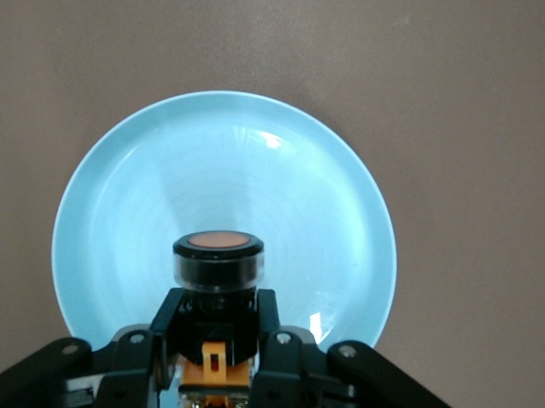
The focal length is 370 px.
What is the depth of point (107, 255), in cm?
21.7
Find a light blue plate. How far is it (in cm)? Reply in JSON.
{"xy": [209, 160], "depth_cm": 21.0}
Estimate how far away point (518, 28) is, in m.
0.200
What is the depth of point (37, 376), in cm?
9.8
